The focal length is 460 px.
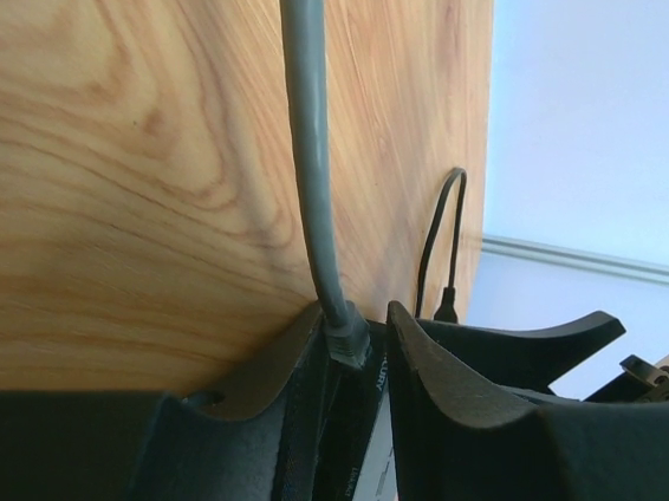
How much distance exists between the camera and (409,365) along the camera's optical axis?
3.65 inches

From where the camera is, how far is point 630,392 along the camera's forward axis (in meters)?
0.21

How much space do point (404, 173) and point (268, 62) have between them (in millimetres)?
133

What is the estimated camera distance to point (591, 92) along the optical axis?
460mm

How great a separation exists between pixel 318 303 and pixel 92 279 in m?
0.08

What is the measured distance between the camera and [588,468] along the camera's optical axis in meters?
0.03

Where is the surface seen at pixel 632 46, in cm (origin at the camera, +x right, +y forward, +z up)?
(26.6, 39.4, 18.2)

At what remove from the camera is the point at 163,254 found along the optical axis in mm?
79

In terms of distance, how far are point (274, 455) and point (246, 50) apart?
71mm

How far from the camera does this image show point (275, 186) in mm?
109

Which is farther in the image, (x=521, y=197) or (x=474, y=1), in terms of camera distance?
(x=521, y=197)

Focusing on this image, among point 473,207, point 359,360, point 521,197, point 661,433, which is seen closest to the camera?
point 661,433

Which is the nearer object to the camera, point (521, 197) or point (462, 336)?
point (462, 336)

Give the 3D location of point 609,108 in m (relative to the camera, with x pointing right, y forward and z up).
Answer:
(0.292, 0.472, 0.151)

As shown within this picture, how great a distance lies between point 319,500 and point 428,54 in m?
0.19

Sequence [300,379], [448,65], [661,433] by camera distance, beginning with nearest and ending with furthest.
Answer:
[661,433] → [300,379] → [448,65]

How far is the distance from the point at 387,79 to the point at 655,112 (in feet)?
1.42

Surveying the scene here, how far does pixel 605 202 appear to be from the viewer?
0.64m

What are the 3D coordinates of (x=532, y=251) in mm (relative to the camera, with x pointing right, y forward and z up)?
(381, 867, -1)

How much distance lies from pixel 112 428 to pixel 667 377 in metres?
0.23

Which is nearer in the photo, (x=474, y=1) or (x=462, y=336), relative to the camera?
(x=462, y=336)

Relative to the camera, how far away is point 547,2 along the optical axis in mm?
384

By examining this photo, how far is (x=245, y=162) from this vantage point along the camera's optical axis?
0.10 m
